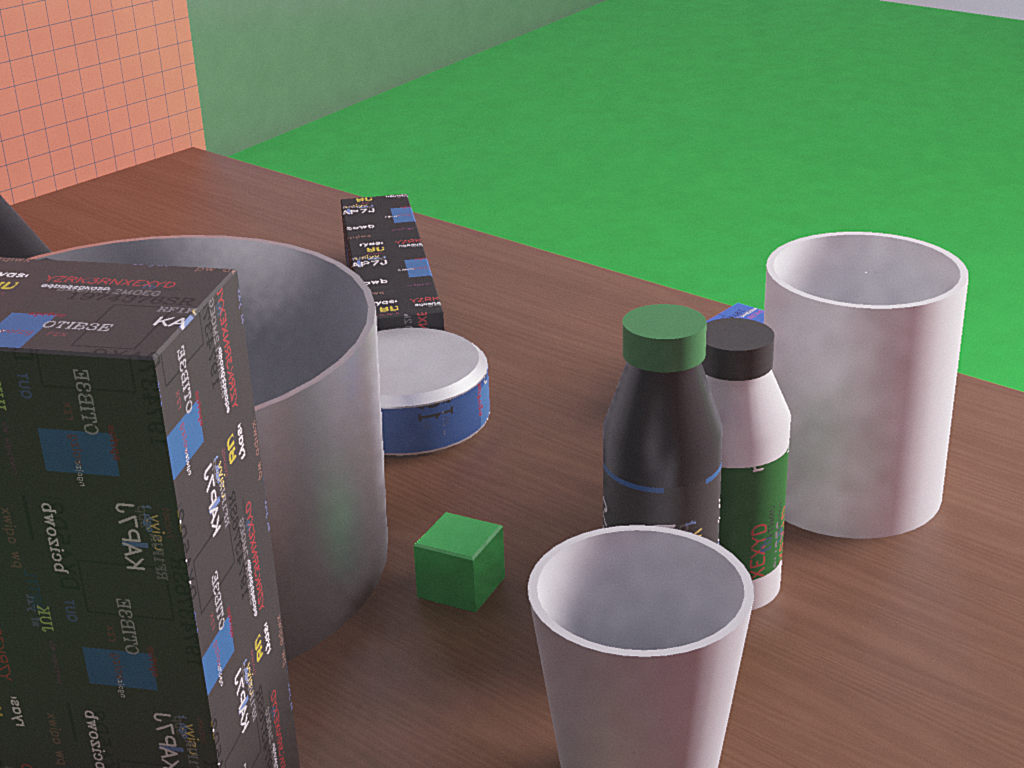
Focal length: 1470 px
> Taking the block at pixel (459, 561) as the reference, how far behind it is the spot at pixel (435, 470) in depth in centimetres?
11.4 centimetres.
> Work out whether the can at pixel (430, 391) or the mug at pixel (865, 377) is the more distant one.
The can.
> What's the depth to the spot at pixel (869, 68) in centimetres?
450.9 centimetres.
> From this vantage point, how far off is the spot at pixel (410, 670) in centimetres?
57.7 centimetres.
